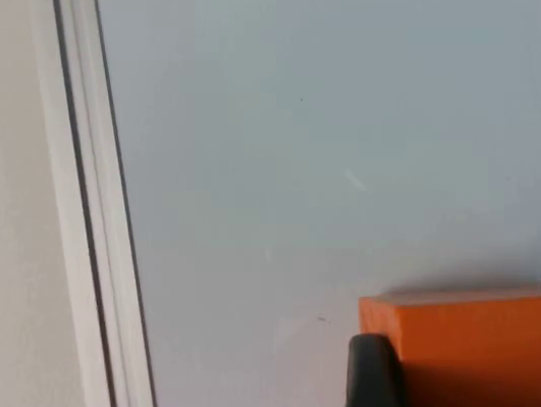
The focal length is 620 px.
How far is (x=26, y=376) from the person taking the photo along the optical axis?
0.18 metres

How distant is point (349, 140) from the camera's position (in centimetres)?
18.2

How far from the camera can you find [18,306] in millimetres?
187

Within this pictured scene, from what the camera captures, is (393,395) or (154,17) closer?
(393,395)

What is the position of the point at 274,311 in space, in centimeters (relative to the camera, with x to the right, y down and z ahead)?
(0.1, 3.1, 17.9)

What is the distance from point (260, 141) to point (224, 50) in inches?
1.12

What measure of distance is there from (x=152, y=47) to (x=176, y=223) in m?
0.05

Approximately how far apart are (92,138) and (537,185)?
130 mm

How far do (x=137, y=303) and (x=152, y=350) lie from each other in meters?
0.01

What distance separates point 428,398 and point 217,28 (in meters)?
0.12

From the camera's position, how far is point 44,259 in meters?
0.19

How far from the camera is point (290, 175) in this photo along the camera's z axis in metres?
0.18

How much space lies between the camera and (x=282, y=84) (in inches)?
7.19

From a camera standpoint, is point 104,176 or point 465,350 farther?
point 104,176

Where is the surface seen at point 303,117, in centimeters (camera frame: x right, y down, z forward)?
(1.0, -2.5, 18.2)

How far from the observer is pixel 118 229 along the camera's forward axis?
180mm

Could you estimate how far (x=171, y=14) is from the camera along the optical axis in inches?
7.25

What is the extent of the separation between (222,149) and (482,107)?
77 mm

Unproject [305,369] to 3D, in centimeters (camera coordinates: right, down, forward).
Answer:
(1.0, 4.7, 17.8)

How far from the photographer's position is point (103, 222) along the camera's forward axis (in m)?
0.18

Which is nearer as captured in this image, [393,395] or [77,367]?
[393,395]
